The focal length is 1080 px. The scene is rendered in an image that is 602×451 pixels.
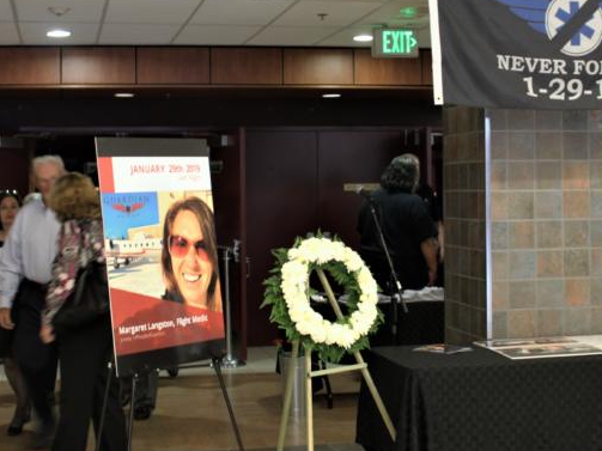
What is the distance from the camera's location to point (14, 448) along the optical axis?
6278 millimetres

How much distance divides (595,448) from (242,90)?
568 cm

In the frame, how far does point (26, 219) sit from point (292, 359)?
5.72ft

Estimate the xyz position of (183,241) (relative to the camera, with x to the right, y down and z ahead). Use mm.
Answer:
(-490, 65, 4512)

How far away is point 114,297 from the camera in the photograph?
167 inches

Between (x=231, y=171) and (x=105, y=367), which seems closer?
(x=105, y=367)

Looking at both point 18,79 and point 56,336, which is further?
point 18,79

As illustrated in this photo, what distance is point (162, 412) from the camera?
7286 mm

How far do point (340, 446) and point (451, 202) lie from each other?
1554 mm

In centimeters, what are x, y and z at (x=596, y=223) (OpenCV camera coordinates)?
(152, -1, 558)

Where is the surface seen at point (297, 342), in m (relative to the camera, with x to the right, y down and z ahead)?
(-0.02, 0.50, 4.63)

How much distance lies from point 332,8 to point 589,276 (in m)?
3.05

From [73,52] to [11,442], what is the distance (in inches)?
152

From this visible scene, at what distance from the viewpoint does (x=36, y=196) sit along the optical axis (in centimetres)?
586

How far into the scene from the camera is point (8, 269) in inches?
226

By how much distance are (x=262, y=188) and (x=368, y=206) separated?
3351 mm

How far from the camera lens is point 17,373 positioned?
664 centimetres

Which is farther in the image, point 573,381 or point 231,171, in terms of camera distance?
point 231,171

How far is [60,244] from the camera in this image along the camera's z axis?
5.05 m

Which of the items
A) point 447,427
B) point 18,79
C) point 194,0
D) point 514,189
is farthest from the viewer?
point 18,79

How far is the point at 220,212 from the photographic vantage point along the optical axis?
10.1 meters

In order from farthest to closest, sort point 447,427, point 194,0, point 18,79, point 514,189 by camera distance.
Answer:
point 18,79 → point 194,0 → point 514,189 → point 447,427

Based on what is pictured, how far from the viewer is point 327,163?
1060 centimetres
